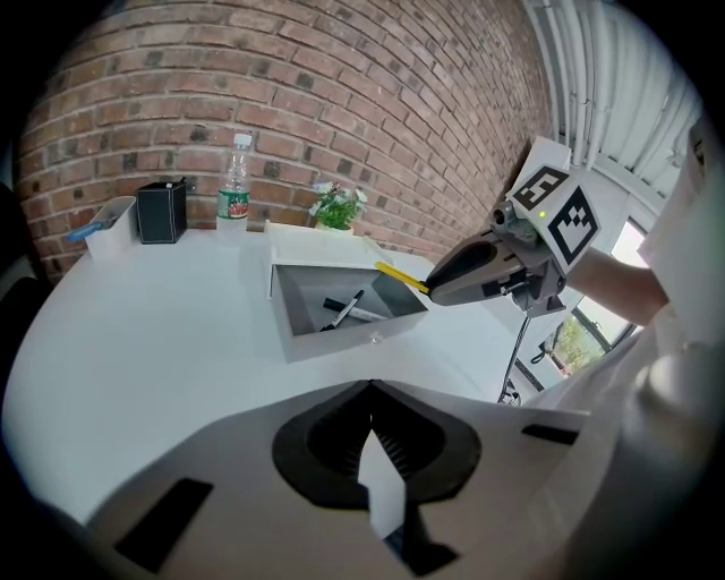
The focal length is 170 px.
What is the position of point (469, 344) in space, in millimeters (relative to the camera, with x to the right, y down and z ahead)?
(253, 127, 371)

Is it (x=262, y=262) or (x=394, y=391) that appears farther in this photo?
(x=262, y=262)

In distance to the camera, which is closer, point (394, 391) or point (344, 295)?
point (394, 391)

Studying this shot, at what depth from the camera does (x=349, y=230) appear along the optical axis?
1.456 feet

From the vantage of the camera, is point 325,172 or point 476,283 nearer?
point 476,283

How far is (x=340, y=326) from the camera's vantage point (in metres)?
0.26

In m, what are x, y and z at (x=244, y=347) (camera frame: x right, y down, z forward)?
(-0.147, 0.066, 0.177)

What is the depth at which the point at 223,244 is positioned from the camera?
1.016ft

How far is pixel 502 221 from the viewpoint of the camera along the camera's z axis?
0.494 ft

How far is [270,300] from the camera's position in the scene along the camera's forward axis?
0.25 metres

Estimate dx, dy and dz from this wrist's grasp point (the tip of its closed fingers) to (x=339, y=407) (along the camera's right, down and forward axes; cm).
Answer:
(-2.0, 0.0, -3.9)

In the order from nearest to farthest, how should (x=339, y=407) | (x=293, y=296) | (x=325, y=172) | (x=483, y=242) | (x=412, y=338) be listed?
(x=339, y=407) < (x=483, y=242) < (x=293, y=296) < (x=412, y=338) < (x=325, y=172)

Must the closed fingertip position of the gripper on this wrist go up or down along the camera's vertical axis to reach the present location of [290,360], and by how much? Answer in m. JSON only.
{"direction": "down", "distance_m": 0.026}

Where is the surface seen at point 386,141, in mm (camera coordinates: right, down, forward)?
(65, -473, 426)

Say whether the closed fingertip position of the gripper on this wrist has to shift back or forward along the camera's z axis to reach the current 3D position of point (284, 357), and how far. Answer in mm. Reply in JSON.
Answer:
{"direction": "forward", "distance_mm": 80}

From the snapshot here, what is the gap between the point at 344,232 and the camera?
41.3 centimetres

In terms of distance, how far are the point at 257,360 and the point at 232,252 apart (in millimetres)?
266

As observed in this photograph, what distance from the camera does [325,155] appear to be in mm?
384

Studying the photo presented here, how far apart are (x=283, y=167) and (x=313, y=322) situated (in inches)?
15.81

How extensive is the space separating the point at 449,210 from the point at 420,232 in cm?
21.2

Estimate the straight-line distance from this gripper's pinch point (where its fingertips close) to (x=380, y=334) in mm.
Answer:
149

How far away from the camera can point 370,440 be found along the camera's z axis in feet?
0.49

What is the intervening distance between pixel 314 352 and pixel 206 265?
0.27 meters

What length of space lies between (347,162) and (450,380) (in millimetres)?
590

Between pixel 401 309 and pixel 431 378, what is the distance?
0.14 metres

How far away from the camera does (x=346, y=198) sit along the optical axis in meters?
0.39

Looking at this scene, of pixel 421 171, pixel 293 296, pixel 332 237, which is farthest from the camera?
pixel 421 171
